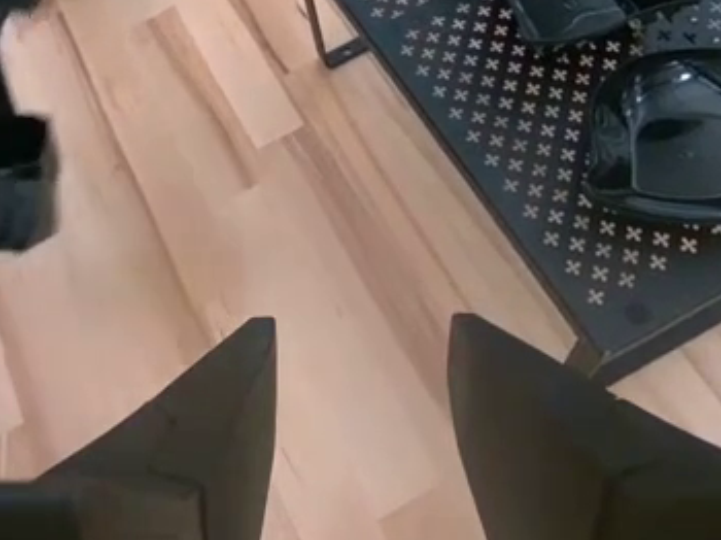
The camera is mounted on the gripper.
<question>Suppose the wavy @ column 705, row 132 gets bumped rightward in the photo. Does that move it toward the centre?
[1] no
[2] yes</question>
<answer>1</answer>
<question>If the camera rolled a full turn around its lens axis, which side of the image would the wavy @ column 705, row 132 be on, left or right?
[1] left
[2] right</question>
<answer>2</answer>
